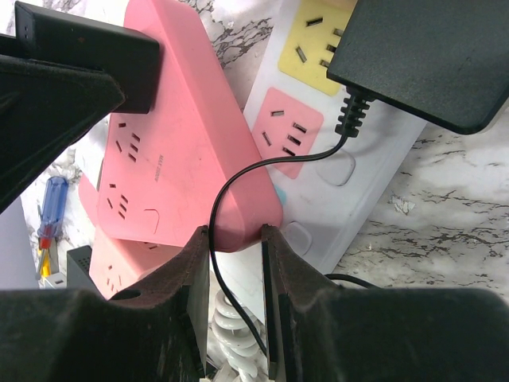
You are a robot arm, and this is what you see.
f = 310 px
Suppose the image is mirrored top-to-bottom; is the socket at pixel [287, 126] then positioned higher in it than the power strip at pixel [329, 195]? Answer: No.
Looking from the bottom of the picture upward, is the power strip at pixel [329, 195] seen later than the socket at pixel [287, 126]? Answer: No.
